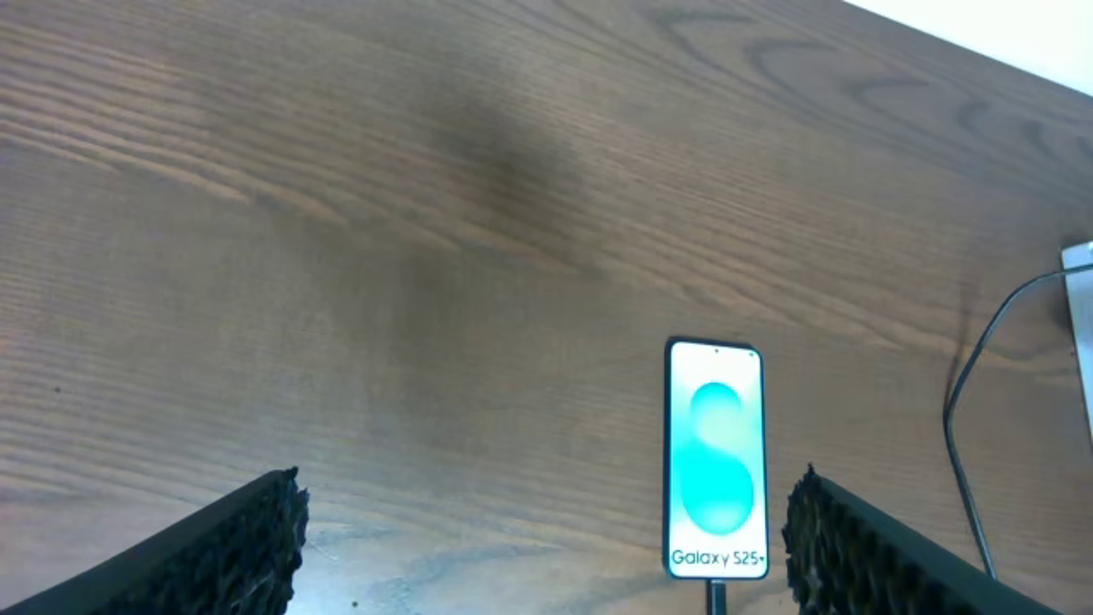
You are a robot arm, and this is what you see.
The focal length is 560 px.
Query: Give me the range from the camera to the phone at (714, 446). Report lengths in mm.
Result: 384 millimeters
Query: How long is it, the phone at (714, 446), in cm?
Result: 15.8 centimeters
